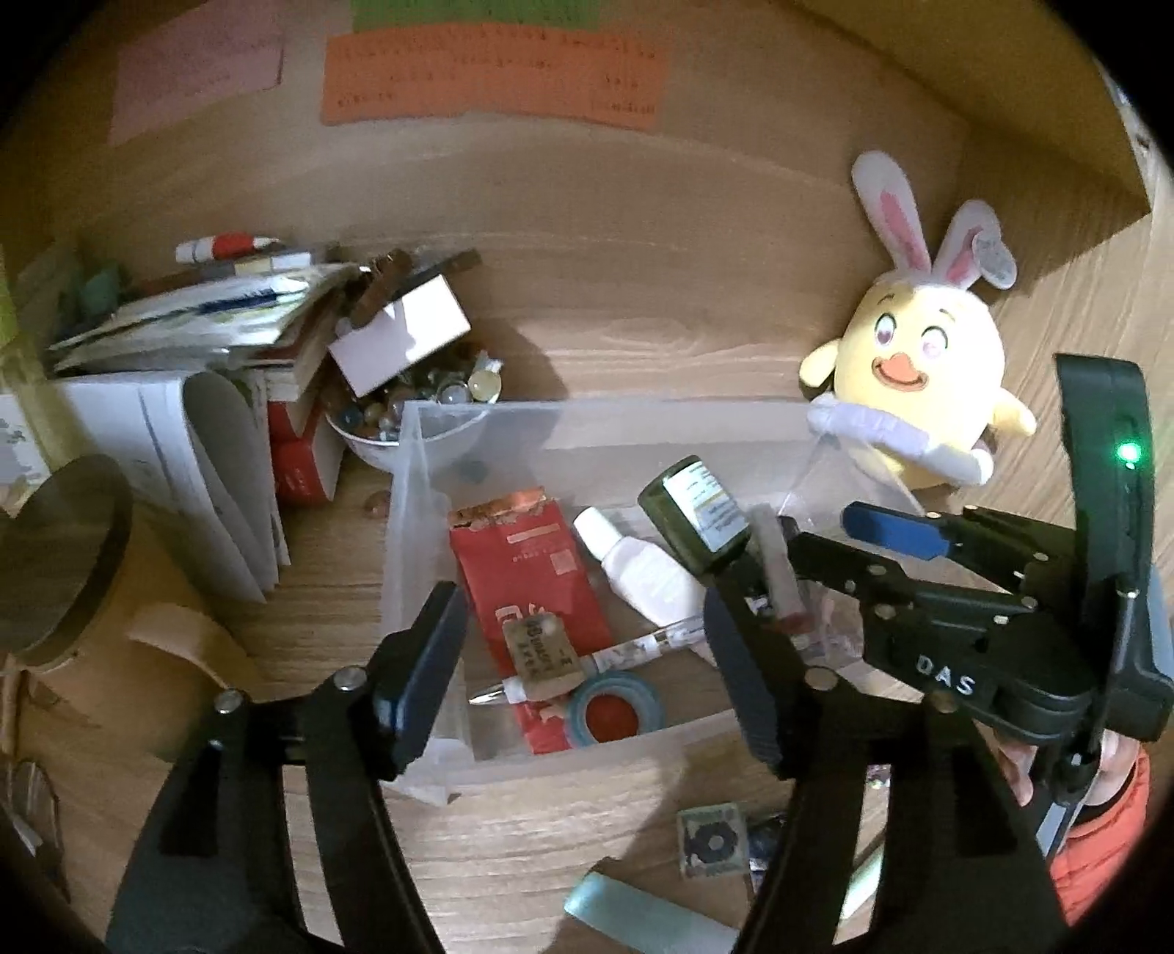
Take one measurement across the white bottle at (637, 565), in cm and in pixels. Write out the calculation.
Physical span ≈ 3.2 cm
Edges: (616, 592), (655, 544)
Apparent span = sqrt((655 - 616)^2 + (592 - 544)^2) = 62 px
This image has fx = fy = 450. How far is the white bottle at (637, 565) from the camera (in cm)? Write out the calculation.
Distance = focal length * physical span / apparent span = 450 * 3.2 / 62 = 23.2 cm
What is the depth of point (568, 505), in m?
0.262
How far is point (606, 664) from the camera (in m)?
0.176
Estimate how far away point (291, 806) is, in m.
0.119
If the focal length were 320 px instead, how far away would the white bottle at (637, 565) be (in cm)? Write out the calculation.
Distance = focal length * physical span / apparent span = 320 * 3.2 / 62 = 16.5 cm
